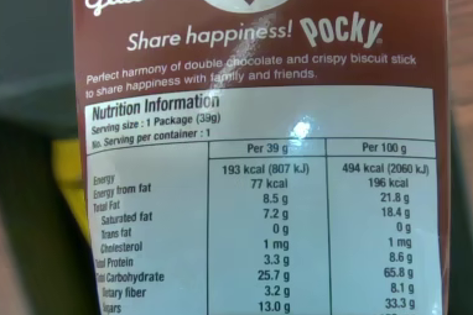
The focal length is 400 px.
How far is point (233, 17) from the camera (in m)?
0.071
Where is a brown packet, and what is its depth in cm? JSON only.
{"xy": [264, 104], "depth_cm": 7.0}
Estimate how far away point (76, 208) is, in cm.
21.5
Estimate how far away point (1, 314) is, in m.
0.230
